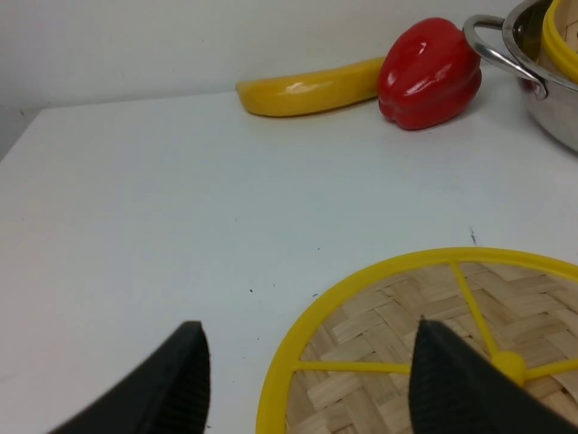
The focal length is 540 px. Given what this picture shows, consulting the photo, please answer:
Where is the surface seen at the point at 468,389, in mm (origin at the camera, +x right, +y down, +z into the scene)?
(28, 27, 86)

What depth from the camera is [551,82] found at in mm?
355

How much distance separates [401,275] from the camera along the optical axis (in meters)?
0.308

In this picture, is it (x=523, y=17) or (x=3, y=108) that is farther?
(x=3, y=108)

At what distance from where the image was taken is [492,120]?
445 mm

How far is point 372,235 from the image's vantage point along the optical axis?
34.9cm

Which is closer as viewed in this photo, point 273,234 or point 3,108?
point 273,234

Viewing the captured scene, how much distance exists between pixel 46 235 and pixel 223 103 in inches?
8.36

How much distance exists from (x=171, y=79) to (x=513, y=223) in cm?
34.7

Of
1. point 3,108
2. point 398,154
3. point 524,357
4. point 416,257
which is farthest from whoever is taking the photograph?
point 3,108

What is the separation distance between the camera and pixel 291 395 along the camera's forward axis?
0.251m

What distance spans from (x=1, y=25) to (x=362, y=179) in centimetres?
35.3

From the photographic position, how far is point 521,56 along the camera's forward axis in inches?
14.80

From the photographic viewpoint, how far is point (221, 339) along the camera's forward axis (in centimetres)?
29.5

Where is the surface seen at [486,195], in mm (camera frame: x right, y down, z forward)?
(134, -15, 369)

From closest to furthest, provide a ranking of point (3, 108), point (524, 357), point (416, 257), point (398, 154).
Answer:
1. point (524, 357)
2. point (416, 257)
3. point (398, 154)
4. point (3, 108)

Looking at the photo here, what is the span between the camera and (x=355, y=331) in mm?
277

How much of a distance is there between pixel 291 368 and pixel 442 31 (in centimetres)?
29.1

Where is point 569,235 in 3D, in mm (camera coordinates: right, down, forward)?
(170, 11, 329)

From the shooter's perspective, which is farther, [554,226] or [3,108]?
[3,108]

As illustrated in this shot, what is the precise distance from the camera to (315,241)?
1.151ft

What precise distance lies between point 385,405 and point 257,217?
17.4cm

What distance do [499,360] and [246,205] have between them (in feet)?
0.678
